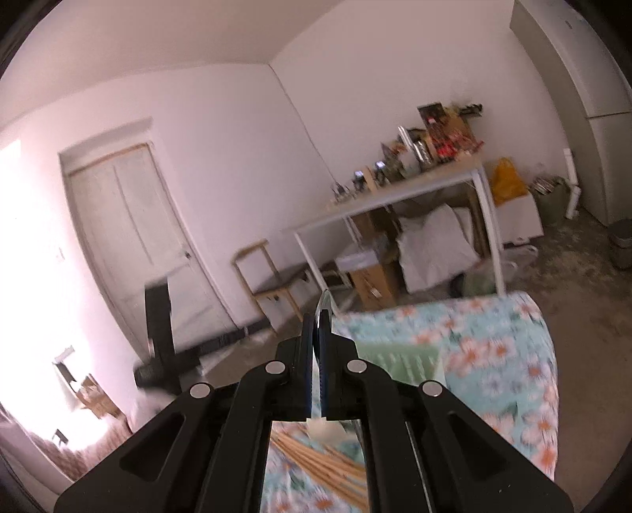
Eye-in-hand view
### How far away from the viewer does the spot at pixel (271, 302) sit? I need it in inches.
The depth is 77.7 in.

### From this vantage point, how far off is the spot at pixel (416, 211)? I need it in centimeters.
Its depth is about 181.6 cm.

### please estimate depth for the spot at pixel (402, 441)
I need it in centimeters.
About 4.5 cm from the camera.

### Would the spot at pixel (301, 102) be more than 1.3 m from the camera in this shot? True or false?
True

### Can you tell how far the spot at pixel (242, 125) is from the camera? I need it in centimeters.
Looks like 203.3 cm.

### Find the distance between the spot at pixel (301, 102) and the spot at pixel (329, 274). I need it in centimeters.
roughly 200.2 cm

